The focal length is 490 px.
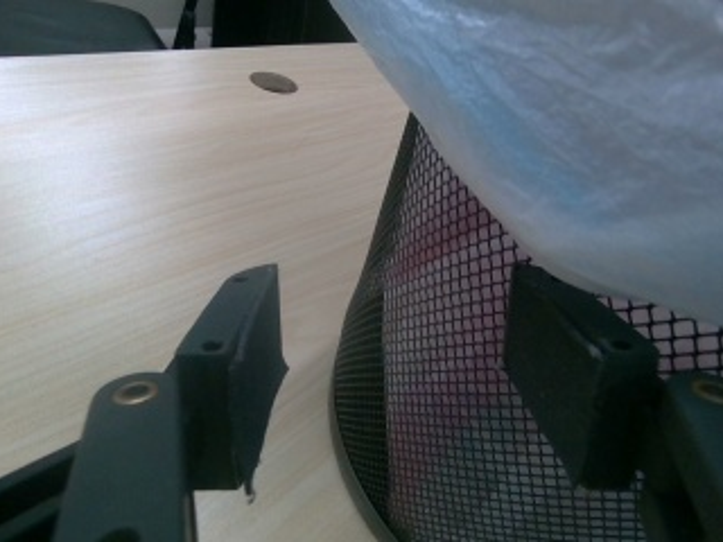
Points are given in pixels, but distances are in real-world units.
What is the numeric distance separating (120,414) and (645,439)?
73mm

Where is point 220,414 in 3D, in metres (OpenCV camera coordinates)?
(-0.022, 0.022, 0.075)

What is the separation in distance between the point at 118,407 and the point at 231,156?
0.333m

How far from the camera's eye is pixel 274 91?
0.482m

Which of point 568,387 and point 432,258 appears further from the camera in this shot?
point 432,258

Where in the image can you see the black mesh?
[434,339]

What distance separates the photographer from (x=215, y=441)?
76 mm

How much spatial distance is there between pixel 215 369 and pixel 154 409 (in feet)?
0.035

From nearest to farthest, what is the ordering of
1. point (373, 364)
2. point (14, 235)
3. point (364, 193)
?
point (373, 364)
point (14, 235)
point (364, 193)

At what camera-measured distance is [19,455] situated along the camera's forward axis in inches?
7.23

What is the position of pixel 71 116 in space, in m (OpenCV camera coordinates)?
(-0.213, -0.114, 0.352)

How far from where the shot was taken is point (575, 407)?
0.075 m

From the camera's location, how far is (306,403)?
0.786 feet

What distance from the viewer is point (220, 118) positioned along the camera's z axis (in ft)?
1.356

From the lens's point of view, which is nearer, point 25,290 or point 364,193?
point 25,290

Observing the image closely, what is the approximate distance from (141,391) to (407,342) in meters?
0.110

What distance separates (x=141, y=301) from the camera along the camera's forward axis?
0.252 metres

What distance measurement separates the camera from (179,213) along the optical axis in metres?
0.309
